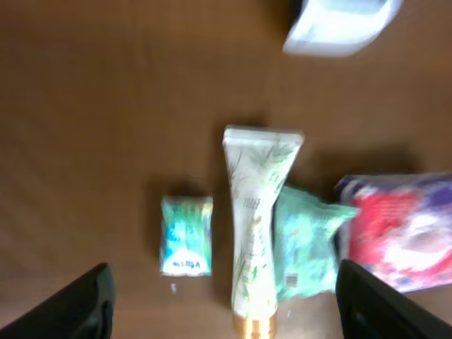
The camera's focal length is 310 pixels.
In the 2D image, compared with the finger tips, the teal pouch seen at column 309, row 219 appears higher.
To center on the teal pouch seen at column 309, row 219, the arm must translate right.
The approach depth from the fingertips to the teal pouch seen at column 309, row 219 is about 18.6 cm.
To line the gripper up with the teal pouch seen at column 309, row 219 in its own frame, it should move 8.2 cm to the right and 10.9 cm down.
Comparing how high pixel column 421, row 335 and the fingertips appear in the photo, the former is lower.
